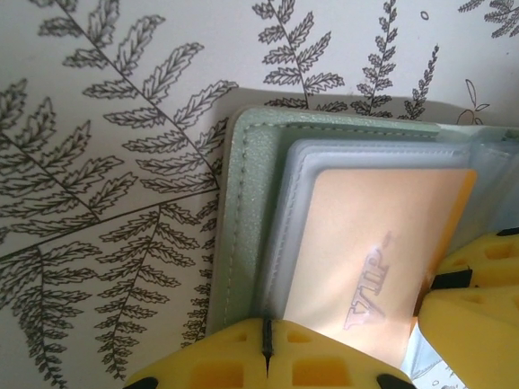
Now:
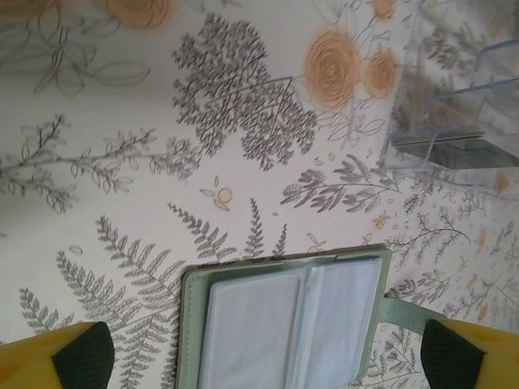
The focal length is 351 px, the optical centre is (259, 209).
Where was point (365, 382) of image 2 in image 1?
hidden
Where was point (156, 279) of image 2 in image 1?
[168, 119]
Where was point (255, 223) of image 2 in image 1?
[386, 26]
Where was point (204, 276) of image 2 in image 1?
[274, 126]
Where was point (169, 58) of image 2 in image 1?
out of view
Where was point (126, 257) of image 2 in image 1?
[84, 37]
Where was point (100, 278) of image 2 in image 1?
[14, 87]
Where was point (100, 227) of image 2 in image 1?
out of view
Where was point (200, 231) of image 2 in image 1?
[274, 12]
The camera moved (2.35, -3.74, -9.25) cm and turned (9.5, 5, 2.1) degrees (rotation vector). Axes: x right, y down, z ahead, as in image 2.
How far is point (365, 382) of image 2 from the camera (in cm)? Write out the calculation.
Same point in image 1: hidden, so can't triangulate
Depth by eye ≈ 28.6 cm
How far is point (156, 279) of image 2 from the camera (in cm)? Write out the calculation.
Same point in image 1: (168, 119)
Lens distortion: small
With the camera's turn undone = (168, 119) rotated by (-9.5, -5, -2.1) degrees = (135, 181)
Shift in y = 181 − 279 = -98 px
Pixels from centre = 181 − 209 = -28 px
Depth = (focal length × move down − pixels from centre × move ahead) / shift = (351 × (-3.74) − (-28) × (-9.25)) / (-98) = (-1312.74 − 259) / (-98) = -1571.74 / (-98) = 16.0 cm
